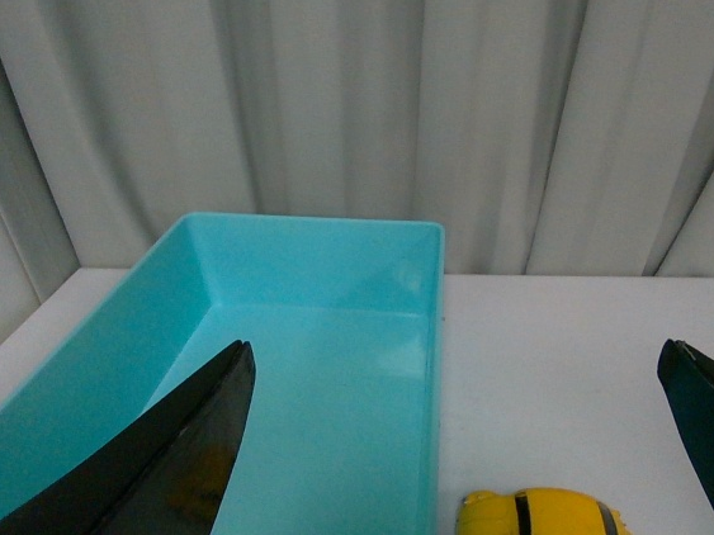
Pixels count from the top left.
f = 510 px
How far does the camera sit from the turquoise bin @ (322, 346) (meters)? Looks like 0.460 m.
how much to nudge the hand left or right for the yellow beetle toy @ (538, 514)
Report lengths in meters. For the yellow beetle toy @ (538, 514): 0.067 m right.
quick one: wrist camera frame, up or down for the fingers to point at the turquoise bin @ (322, 346) Down in the wrist-cam view.
In image terms, is the turquoise bin @ (322, 346) left of the end effector? Yes.
How much more must the gripper move forward for its fingers to be level with the yellow beetle toy @ (538, 514) (meters)? Something like 0.091 m.
